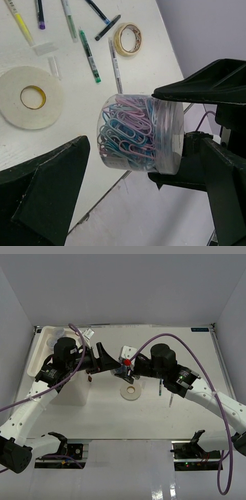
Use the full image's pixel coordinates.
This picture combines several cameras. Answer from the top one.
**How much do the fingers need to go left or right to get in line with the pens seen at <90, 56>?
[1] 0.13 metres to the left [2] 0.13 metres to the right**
1

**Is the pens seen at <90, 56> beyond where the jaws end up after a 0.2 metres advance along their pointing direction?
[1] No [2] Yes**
2

